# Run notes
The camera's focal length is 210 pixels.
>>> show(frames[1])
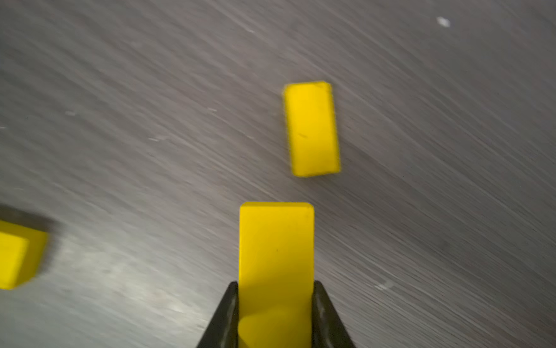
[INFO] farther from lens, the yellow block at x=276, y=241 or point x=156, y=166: point x=156, y=166
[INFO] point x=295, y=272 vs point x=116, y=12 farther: point x=116, y=12
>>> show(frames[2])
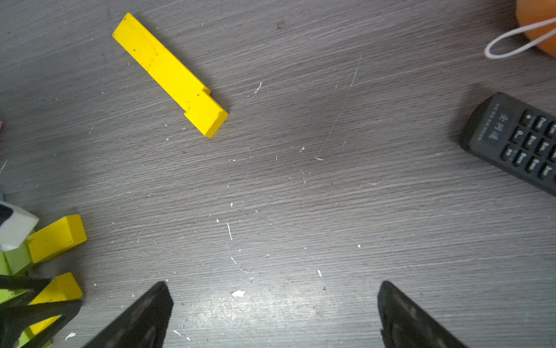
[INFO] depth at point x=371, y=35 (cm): 18.9
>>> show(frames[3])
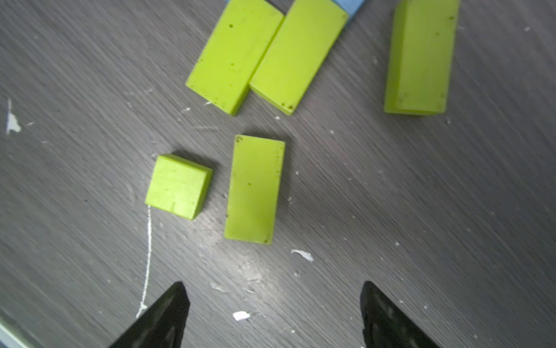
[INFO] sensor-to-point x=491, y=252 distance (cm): 14.6
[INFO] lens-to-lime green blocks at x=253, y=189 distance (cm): 12.7
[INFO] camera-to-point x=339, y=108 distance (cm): 13.5
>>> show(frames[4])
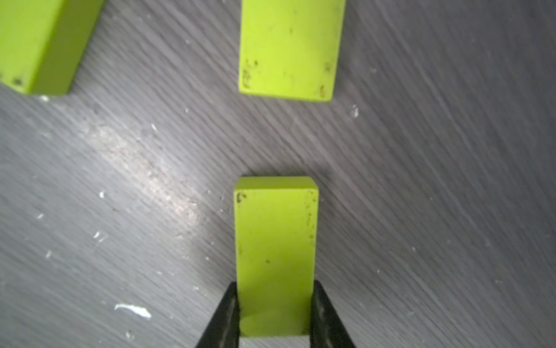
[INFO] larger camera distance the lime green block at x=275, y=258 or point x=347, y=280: point x=347, y=280
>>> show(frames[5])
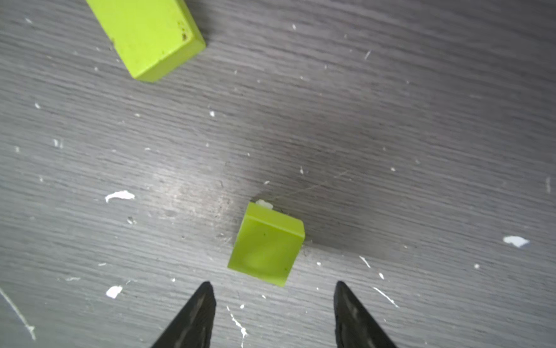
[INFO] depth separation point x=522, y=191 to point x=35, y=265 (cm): 2.5
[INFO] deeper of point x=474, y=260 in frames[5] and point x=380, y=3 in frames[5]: point x=474, y=260 in frames[5]
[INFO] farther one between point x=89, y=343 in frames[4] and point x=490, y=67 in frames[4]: point x=89, y=343 in frames[4]
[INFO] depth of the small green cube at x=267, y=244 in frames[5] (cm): 9.2
